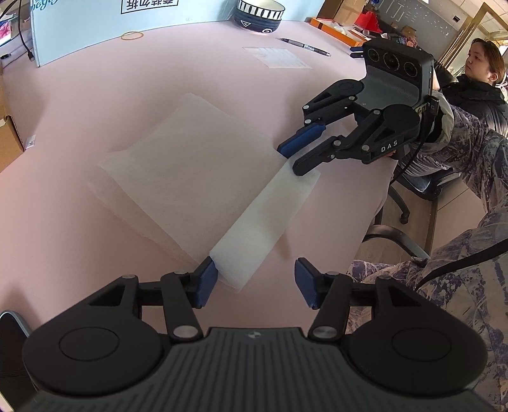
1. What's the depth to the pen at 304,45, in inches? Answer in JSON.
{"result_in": 19.2}
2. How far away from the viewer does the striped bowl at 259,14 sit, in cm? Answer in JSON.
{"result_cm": 40.2}
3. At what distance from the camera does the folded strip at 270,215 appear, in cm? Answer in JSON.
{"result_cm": 20.8}
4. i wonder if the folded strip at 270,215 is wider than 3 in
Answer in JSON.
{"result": false}
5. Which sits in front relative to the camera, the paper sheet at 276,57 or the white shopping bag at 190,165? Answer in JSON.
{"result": "white shopping bag"}
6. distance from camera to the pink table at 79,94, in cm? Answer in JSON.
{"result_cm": 21.7}
